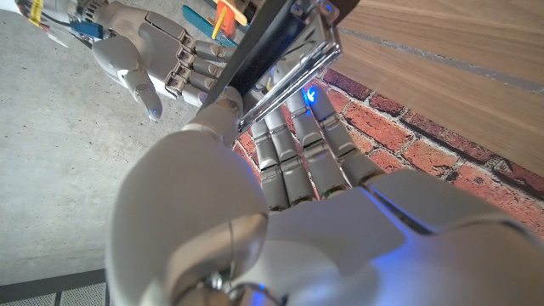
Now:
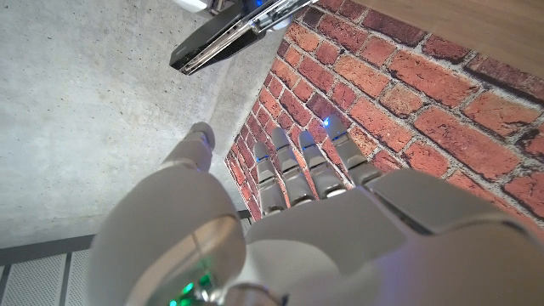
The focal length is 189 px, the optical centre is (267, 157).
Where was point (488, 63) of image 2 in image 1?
[417, 117]
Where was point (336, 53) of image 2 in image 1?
hidden
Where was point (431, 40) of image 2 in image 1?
[375, 96]
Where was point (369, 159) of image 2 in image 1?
hidden
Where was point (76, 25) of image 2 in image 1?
[55, 59]
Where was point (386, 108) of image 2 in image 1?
hidden
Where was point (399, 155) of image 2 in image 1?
hidden
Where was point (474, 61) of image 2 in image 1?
[407, 115]
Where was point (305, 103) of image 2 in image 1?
hidden
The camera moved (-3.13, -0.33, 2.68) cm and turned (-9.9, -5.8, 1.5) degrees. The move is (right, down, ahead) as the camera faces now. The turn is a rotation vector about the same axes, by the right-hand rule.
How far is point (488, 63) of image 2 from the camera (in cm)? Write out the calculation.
Same point in image 1: (417, 117)
Lens distortion: small, but non-square pixels can throw off triangulation
Depth: about 38.0 cm
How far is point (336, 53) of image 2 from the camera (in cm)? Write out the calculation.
Same point in image 1: hidden, so can't triangulate
Depth: about 63.5 cm
